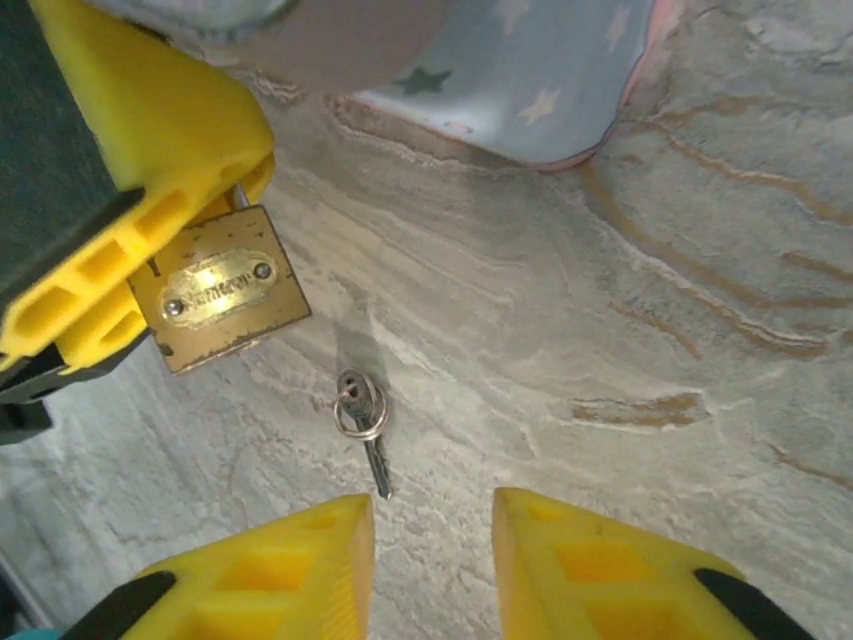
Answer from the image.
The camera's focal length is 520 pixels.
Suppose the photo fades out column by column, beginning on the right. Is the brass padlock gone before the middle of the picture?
no
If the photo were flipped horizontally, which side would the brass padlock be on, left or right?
right
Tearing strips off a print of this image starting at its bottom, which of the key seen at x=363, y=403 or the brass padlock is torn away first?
the key
